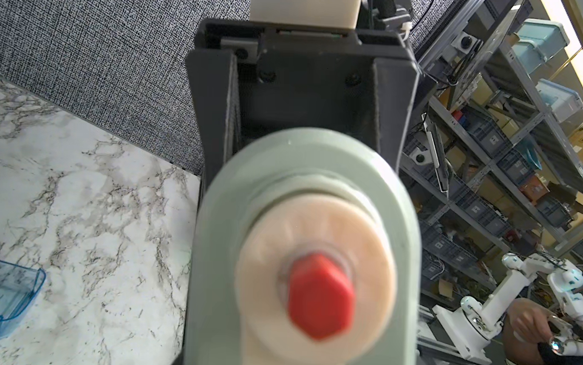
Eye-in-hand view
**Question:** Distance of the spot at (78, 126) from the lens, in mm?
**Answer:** about 493 mm

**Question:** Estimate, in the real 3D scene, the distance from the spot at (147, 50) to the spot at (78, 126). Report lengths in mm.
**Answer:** about 183 mm

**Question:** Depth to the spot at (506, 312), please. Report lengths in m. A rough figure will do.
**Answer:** about 0.74 m

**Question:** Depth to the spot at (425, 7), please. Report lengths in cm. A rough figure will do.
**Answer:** about 61 cm

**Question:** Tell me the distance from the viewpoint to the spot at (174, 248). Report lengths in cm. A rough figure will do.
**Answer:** about 44 cm

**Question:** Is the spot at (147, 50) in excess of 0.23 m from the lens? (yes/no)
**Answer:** yes

